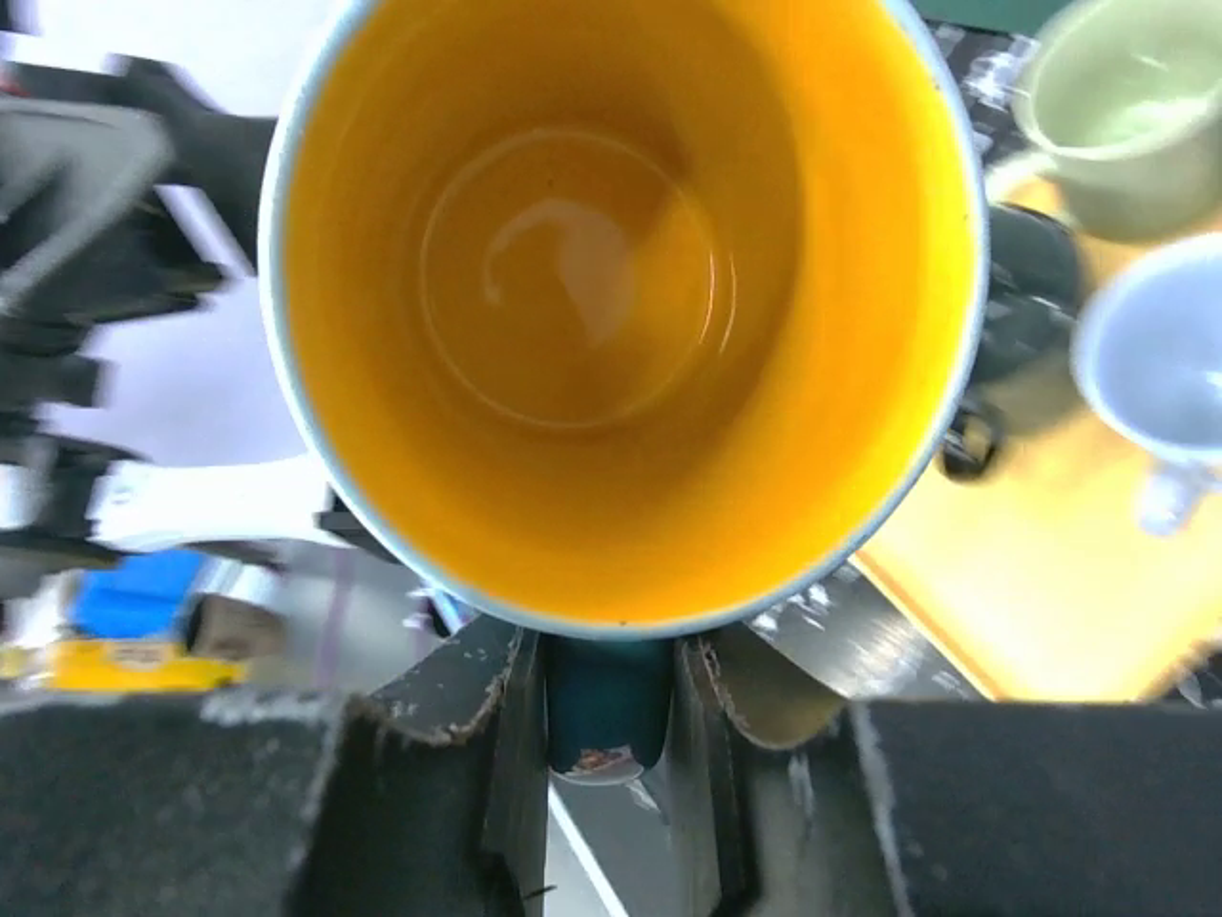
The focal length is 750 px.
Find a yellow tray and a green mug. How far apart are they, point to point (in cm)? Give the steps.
Yellow tray: at (1028, 572), depth ≈ 36.3 cm
Green mug: at (1117, 100), depth ≈ 36.4 cm
Gap in the image plane ≈ 23.7 cm
Depth gap = 36.4 - 36.3 = 0.1 cm
Distance = √(gap in the image plane² + depth gap²) = √(23.7² + 0.1²) = 23.7 cm
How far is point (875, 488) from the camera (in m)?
0.09
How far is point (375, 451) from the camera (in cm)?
9.6
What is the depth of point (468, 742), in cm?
6.1
